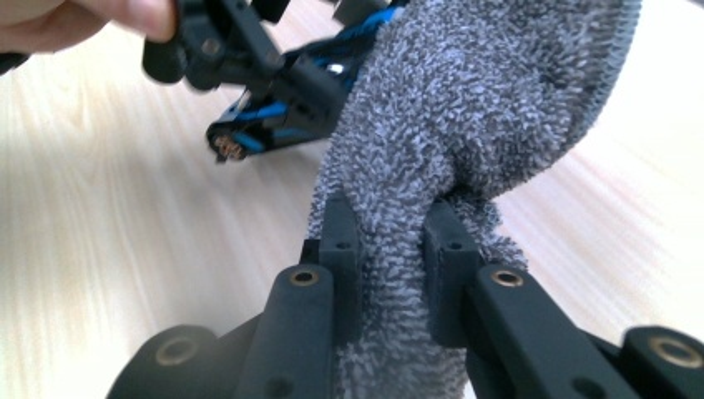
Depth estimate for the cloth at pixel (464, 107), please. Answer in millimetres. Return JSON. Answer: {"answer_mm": 88}
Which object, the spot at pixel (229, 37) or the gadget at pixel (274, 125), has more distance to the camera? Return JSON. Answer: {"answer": "gadget at pixel (274, 125)"}
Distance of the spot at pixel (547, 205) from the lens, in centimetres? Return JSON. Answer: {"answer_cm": 22.7}
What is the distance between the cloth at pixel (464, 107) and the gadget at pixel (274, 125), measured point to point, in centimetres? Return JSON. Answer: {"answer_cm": 13.6}
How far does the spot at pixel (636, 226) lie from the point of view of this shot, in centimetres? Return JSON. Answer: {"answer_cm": 21.4}
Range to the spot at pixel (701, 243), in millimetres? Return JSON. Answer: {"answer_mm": 206}
